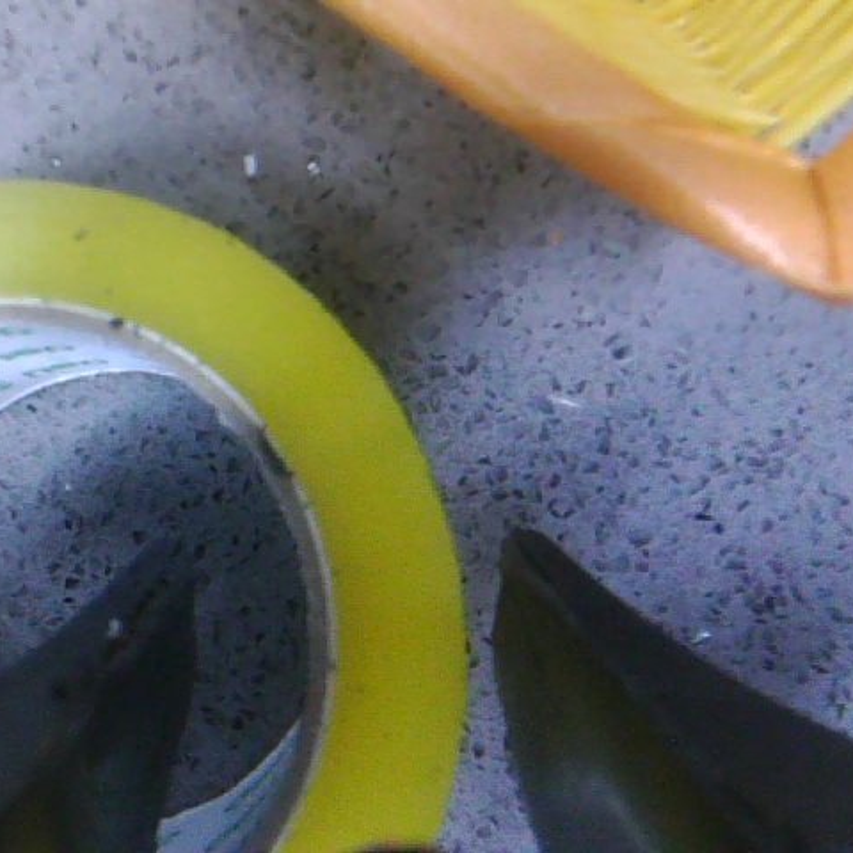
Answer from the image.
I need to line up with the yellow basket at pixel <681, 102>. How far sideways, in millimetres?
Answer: Something like 34 mm right.
